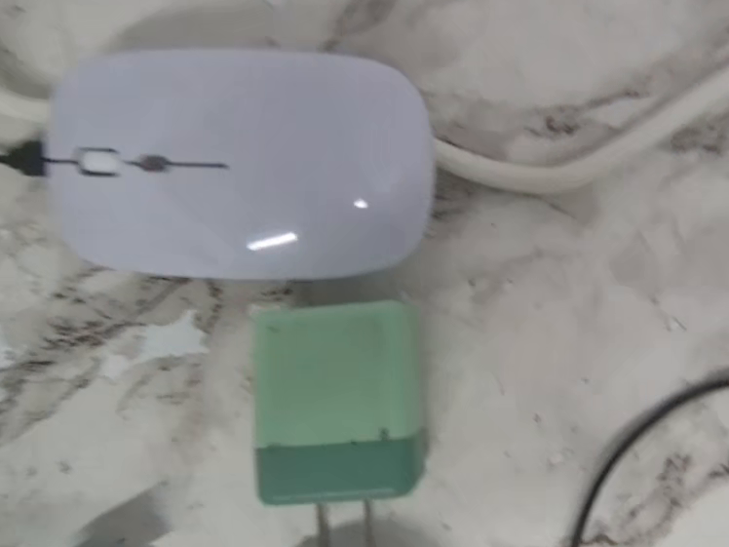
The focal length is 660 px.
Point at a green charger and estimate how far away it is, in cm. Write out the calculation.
Position in the image: (338, 358)
Opposite edges: (255, 406), (421, 398)
Apparent span = sqrt((421 - 255)^2 + (406 - 398)^2) = 166 px
Actual span: about 4.2 cm
Distance = focal length * actual span / apparent span = 660 * 4.2 / 166 = 16.7 cm
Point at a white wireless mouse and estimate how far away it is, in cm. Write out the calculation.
Position in the image: (234, 163)
Opposite edges: (47, 162), (433, 167)
Apparent span = sqrt((433 - 47)^2 + (167 - 162)^2) = 386 px
Actual span: about 10.8 cm
Distance = focal length * actual span / apparent span = 660 * 10.8 / 386 = 18.5 cm
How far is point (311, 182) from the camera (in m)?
0.171
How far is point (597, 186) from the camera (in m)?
0.189
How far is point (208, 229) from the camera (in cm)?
17.4
